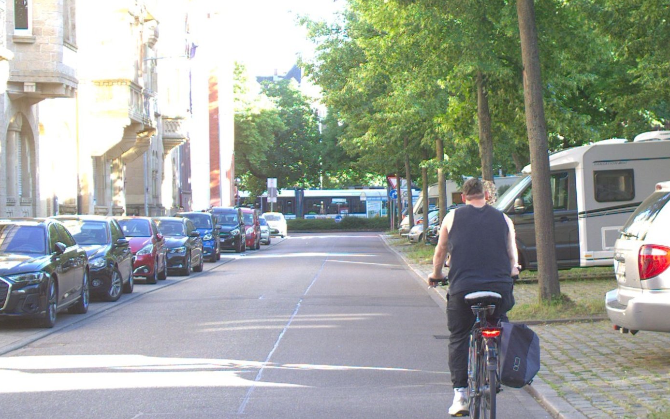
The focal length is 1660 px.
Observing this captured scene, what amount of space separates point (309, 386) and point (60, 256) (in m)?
9.70

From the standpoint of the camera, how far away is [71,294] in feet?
75.6

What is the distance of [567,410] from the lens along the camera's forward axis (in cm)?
1256

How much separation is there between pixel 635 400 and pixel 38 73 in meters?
26.6

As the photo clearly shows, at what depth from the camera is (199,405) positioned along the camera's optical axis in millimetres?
12579

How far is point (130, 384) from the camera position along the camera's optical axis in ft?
46.4

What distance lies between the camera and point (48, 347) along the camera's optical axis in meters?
19.2

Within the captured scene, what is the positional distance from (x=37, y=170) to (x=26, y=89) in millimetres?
3267

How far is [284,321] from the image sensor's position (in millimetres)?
22007

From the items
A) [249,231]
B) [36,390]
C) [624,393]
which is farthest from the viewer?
[249,231]

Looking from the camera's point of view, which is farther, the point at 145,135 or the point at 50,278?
the point at 145,135

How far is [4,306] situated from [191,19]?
156 feet

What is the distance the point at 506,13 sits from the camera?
110ft

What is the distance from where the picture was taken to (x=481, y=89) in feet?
122

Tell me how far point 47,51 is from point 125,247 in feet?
32.0

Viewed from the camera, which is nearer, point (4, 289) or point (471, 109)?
point (4, 289)

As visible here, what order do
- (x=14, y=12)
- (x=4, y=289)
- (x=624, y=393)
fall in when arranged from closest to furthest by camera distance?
(x=624, y=393)
(x=4, y=289)
(x=14, y=12)

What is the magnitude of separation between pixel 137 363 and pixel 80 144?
31.4m

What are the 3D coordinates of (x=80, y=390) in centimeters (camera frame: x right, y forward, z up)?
(-213, 1393, -151)

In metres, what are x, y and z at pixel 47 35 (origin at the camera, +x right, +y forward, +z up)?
(-6.43, 37.27, 3.87)

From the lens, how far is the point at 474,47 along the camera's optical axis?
35.4m

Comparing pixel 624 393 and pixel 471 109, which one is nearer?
pixel 624 393

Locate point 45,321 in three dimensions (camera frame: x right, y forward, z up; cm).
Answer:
(-387, 2221, -149)
